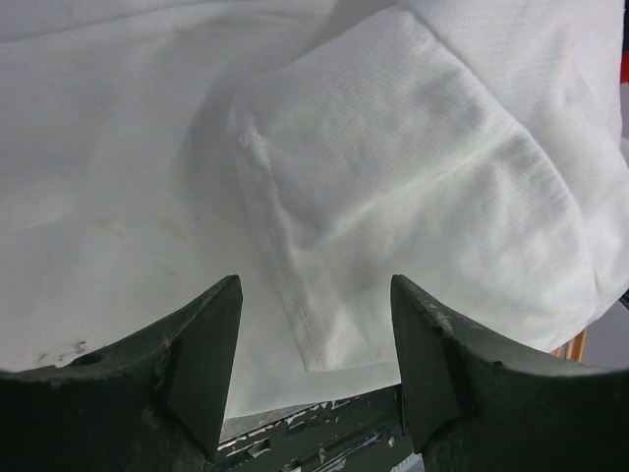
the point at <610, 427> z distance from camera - 1.6 in
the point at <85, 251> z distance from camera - 9.2 in
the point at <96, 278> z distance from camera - 9.3 in
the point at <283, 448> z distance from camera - 13.4 in
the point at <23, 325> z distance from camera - 8.1 in
